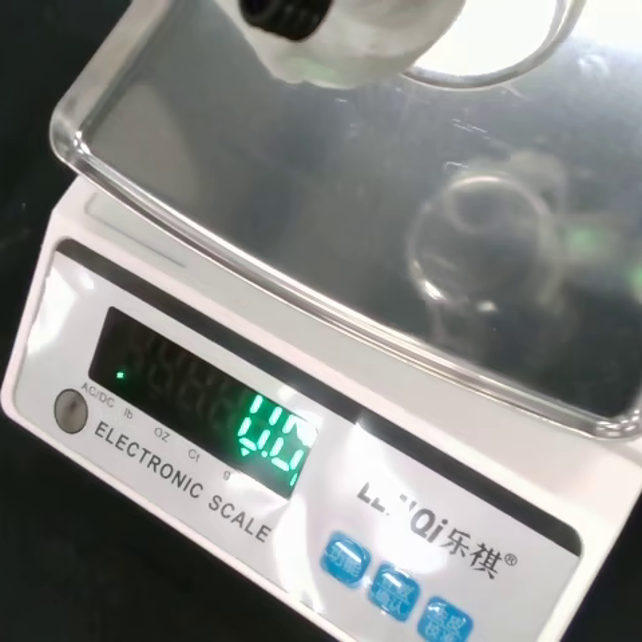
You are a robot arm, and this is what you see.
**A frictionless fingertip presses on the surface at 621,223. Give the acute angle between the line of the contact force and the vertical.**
4°

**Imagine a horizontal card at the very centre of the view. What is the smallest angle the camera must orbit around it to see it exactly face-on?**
22°

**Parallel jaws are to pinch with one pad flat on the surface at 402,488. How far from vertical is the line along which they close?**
29°

